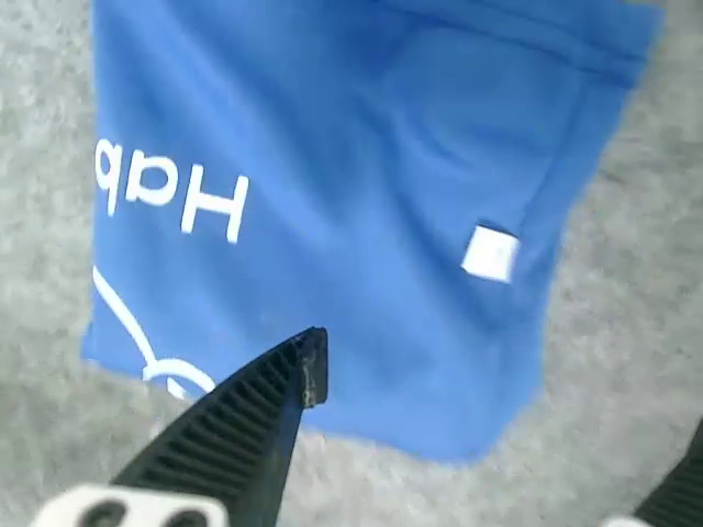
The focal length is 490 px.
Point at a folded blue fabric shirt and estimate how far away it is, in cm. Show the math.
Pixel: (364, 187)
Opposite edges: (94, 218), (561, 232)
Size in the image = sqrt((561 - 94)^2 + (232 - 218)^2) = 467 px
True size: about 16.5 cm
Depth = focal length * true size / size in the image = 490 * 16.5 / 467 = 17.3 cm
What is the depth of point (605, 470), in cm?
21.5
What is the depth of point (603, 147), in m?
0.16
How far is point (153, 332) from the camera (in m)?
0.19
